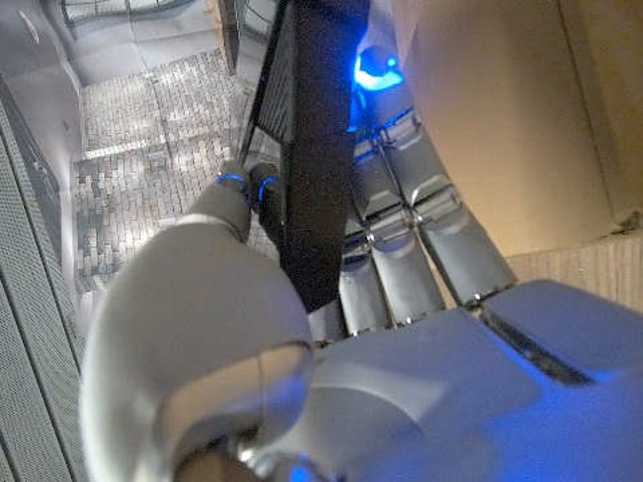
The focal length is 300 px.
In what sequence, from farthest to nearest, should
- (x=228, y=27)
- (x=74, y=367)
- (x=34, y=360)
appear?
(x=74, y=367) → (x=34, y=360) → (x=228, y=27)

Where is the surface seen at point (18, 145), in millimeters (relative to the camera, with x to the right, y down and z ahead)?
(-686, -199, 612)

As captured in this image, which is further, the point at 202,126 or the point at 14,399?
the point at 14,399

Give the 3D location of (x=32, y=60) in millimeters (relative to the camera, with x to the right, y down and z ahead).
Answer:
(-609, -349, 582)

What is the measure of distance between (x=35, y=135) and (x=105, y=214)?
8.43 inches

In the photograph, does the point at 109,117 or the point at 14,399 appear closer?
the point at 109,117

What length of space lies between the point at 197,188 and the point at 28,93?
0.41 meters

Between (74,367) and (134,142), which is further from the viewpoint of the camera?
(74,367)

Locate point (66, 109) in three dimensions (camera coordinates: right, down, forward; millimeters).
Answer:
(-553, -263, 601)

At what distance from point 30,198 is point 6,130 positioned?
0.29 m

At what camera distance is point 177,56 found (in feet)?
1.89

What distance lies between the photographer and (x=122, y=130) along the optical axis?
60.9 centimetres

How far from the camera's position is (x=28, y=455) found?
3.550ft

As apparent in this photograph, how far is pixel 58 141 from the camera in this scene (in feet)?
2.00

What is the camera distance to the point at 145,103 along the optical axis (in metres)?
0.60

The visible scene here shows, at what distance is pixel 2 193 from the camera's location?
3.896ft

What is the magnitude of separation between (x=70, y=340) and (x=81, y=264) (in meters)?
1.08

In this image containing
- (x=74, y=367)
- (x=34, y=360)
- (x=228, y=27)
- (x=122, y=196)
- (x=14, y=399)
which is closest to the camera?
(x=228, y=27)

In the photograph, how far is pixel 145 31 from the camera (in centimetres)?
56.7

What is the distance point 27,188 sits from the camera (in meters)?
1.31

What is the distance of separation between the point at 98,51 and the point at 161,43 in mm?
137

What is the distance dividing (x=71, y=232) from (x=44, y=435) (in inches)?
45.51

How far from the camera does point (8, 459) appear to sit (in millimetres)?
1009
